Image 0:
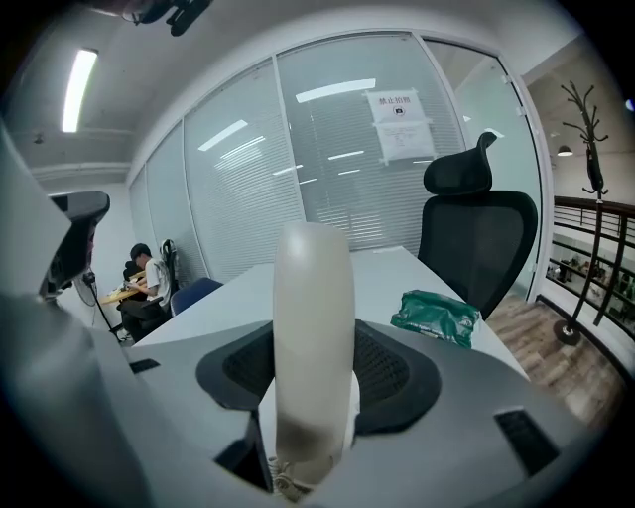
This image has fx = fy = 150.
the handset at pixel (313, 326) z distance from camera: 8 cm
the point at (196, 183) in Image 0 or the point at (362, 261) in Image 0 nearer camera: the point at (362, 261) in Image 0
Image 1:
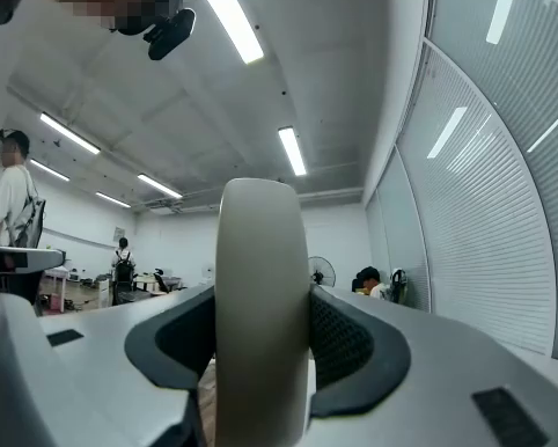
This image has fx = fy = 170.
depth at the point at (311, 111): 243 cm
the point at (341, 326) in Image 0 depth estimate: 8 cm
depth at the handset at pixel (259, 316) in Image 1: 8 cm
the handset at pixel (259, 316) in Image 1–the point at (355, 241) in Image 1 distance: 370 cm
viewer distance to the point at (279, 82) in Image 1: 201 cm
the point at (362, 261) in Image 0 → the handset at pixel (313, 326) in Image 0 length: 66 cm
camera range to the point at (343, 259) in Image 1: 342 cm
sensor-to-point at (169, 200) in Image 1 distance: 436 cm
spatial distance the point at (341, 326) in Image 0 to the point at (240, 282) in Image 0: 81 cm
